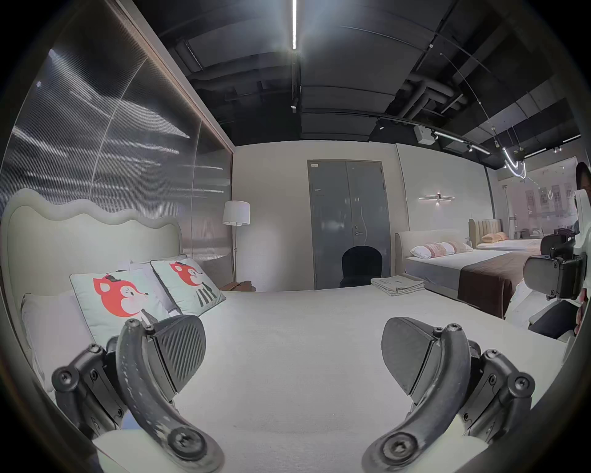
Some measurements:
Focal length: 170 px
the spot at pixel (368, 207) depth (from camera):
115.2 inches
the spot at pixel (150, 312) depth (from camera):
19.2 inches
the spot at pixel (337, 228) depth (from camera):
115.1 inches
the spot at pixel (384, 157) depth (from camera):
115.9 inches
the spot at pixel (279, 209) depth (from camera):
115.4 inches
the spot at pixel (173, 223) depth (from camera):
51.5 inches
